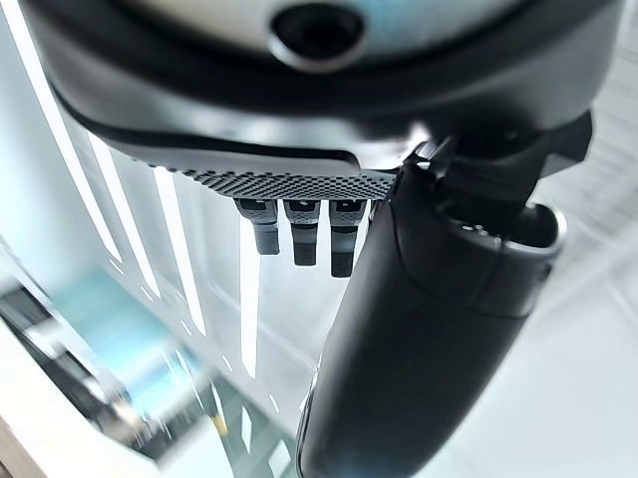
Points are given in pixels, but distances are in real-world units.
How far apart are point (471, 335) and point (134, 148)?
0.08 metres

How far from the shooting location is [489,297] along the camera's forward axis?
0.199ft

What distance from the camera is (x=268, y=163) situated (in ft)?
0.22

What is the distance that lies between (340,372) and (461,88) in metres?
0.07

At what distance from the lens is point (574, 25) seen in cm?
4.0

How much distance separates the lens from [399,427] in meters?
0.08

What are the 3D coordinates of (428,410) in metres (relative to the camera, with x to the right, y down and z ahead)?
(0.024, 0.040, 0.076)

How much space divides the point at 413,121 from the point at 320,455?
0.323 feet

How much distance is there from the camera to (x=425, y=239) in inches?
2.39

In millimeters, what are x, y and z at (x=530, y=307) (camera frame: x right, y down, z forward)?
(41, 12, 63)

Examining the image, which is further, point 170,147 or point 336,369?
point 336,369

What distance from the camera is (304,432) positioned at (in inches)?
4.07

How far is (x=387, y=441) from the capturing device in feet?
0.28

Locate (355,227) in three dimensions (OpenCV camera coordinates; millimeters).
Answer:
(11, -12, 157)

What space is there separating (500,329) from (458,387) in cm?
1.9

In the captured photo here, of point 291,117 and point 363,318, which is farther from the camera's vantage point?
point 363,318

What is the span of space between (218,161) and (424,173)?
0.04 m

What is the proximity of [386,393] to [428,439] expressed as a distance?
19 mm

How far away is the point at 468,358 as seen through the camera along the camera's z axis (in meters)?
0.07

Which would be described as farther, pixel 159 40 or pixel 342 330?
pixel 342 330

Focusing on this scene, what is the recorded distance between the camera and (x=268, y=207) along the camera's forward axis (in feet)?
0.47
